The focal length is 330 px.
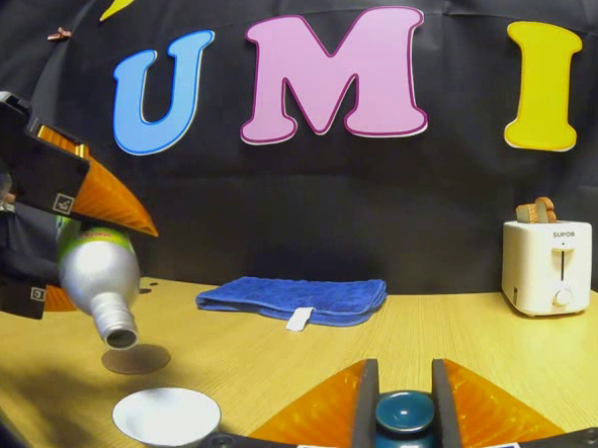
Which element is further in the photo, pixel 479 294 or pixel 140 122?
pixel 140 122

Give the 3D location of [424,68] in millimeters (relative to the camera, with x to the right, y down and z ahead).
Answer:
(224, -354, 537)

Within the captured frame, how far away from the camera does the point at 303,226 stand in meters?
0.708

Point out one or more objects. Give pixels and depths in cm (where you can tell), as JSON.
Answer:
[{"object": "white toaster", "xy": [547, 266], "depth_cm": 38.3}, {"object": "folded blue towel", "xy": [294, 297], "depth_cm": 64.4}, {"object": "teal teacup lid", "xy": [405, 416], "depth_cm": 9.4}, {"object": "coaster", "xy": [136, 358]}, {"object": "tilted bottle", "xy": [101, 278]}]

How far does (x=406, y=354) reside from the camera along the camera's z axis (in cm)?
37.7

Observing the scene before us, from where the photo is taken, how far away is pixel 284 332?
1.690ft

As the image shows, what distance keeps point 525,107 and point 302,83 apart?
0.462 metres

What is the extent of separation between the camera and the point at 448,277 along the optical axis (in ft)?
2.117

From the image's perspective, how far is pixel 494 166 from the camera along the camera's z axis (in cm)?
55.1

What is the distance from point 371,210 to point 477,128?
0.290 metres

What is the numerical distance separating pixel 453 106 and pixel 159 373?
70.2cm

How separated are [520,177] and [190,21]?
909 mm

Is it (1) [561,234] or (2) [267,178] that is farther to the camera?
(2) [267,178]

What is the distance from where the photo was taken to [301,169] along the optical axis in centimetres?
67.3

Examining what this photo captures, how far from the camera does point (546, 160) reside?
0.508 m

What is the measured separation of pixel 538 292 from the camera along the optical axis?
0.394 m

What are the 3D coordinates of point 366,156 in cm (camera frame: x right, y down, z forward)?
(13.2, -15.5, 62.6)

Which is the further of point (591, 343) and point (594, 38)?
point (594, 38)
